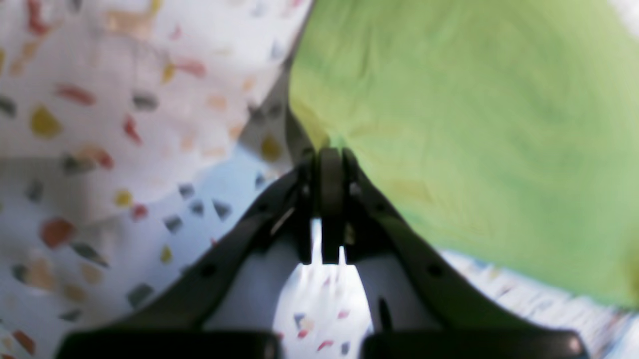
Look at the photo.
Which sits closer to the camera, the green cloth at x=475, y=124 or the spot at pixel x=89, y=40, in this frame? the spot at pixel x=89, y=40
